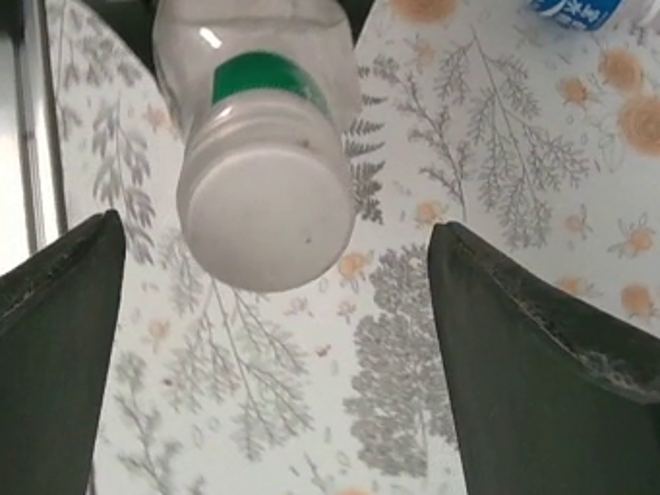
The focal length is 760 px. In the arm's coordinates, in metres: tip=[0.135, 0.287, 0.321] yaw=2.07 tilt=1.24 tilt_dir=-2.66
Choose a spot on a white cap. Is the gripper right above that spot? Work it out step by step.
White cap: at (266, 190)
Where the gripper would land: (271, 262)
Offset right in the image ≈ -0.002 m
Offset up in the image ≈ 0.013 m
Image right, in the arm's axes = (cos(yaw), sin(yaw)) = (cos(2.07), sin(2.07)) = (-0.479, 0.878)
Image up, in the arm's axes = (-sin(yaw), cos(yaw)) = (-0.878, -0.479)
Move = offset right · image right + offset up · image up = -0.002 · (-0.479, 0.878) + 0.013 · (-0.878, -0.479) = (-0.010, -0.008) m
Goal = tip + move = (0.135, 0.287) + (-0.010, -0.008) = (0.125, 0.279) m
Length of the move = √((-0.010)² + (-0.008)²) = 0.013 m
Lined up (within 0.02 m)? 0.013 < 0.02, so yes
